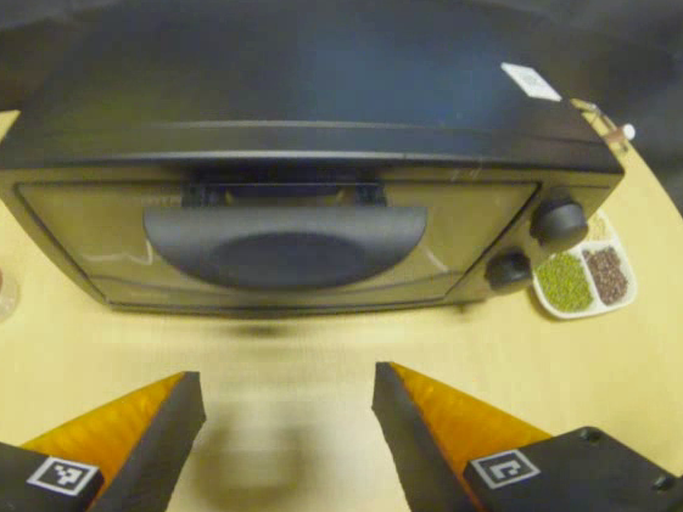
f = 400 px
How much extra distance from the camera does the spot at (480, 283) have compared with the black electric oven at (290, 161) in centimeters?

about 12.9 cm

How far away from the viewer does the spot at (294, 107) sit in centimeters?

about 14.1 cm

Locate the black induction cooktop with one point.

no black induction cooktop in this image

